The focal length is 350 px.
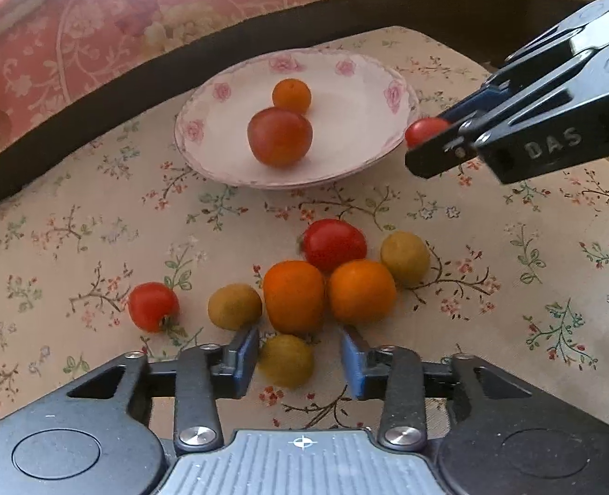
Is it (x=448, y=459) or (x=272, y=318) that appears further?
(x=272, y=318)

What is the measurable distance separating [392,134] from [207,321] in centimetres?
17.3

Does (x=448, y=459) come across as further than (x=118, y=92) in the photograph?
No

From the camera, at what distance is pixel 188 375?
88 millimetres

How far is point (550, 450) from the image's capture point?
1.66 inches

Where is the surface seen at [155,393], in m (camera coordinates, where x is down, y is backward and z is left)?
(0.043, -0.091, 0.044)

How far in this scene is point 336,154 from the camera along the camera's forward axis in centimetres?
24.4

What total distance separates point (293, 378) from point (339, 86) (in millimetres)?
246

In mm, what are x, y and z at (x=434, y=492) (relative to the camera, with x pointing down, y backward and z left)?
(37, -40, -20)

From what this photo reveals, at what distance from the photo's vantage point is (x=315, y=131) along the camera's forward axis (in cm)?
26.2

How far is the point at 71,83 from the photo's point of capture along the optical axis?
0.863 ft

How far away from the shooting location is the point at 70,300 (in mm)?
202

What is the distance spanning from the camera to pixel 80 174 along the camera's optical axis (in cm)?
28.1

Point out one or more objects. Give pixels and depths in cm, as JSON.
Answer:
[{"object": "red tomato", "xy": [334, 244], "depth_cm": 18.2}, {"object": "floral tablecloth", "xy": [537, 273], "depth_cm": 18.1}, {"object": "small yellow-green fruit", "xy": [286, 360], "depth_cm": 15.3}]

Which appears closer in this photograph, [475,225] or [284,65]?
[475,225]

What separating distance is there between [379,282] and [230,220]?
0.113m

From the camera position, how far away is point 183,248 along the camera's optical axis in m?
0.218

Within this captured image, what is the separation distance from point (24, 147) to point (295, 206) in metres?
0.301
